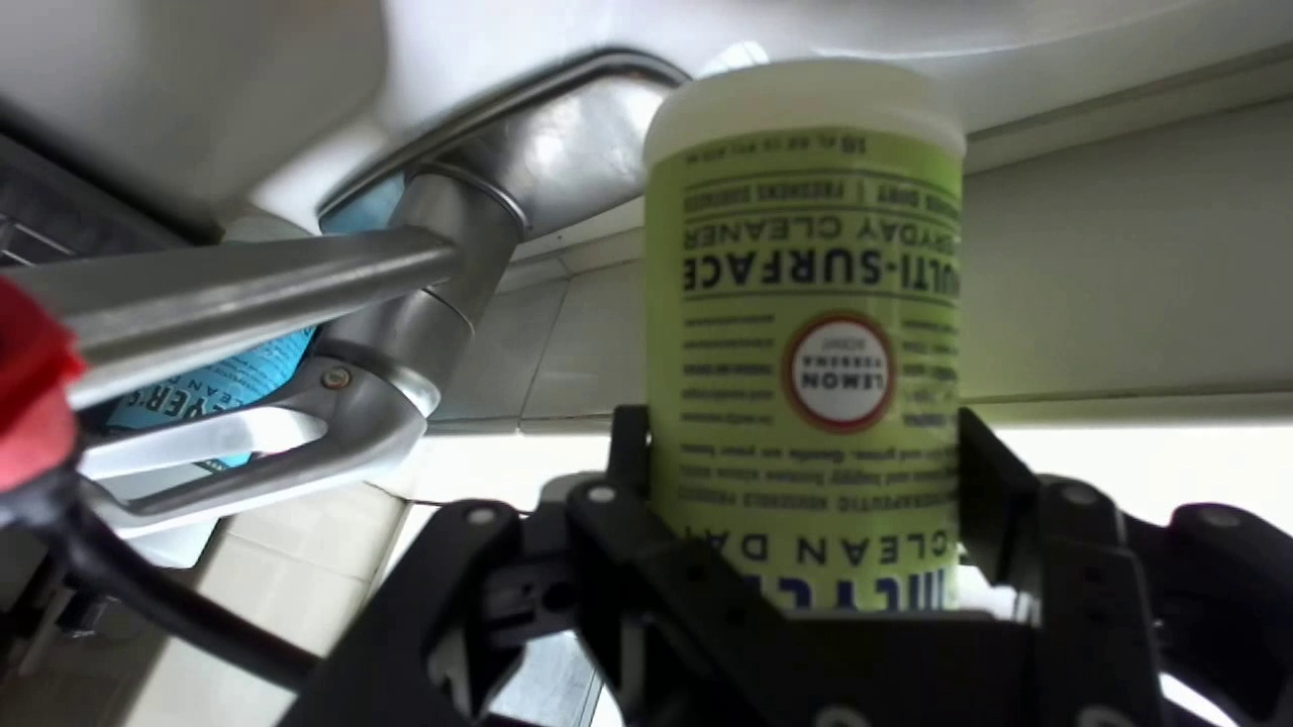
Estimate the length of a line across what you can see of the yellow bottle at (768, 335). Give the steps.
Physical span ≈ 6.0 cm
Edges: (646, 336), (959, 335)
Span in the image = √((959 − 646)² + (336 − 335)²) = 313 px
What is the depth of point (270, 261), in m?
0.177
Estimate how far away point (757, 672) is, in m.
0.075
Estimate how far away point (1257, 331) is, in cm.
15.4
